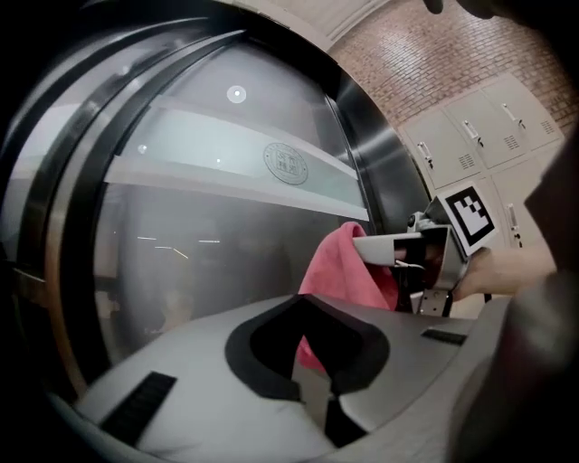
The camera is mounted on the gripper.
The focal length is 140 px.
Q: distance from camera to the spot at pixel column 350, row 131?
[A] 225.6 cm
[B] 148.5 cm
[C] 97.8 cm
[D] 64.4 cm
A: [D] 64.4 cm
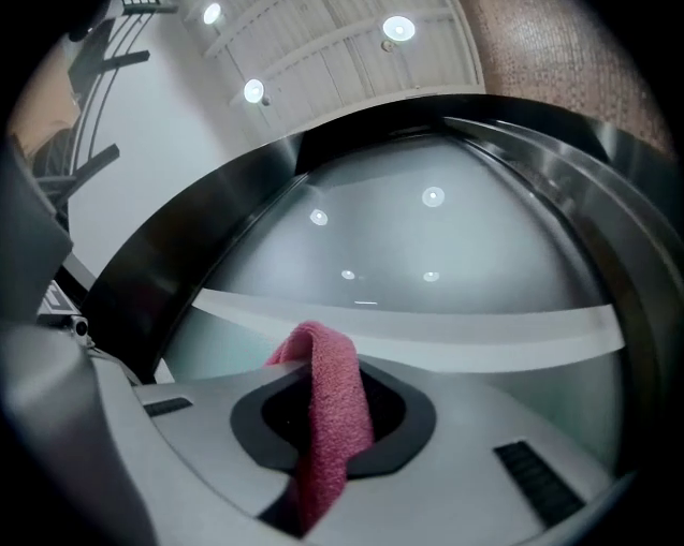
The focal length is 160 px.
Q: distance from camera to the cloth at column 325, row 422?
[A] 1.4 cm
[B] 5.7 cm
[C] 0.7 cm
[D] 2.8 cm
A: [B] 5.7 cm
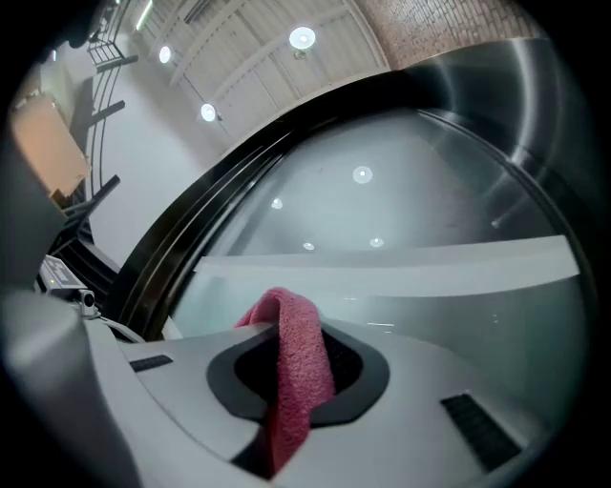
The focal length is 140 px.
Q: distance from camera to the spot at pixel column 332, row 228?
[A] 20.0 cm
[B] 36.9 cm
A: [A] 20.0 cm
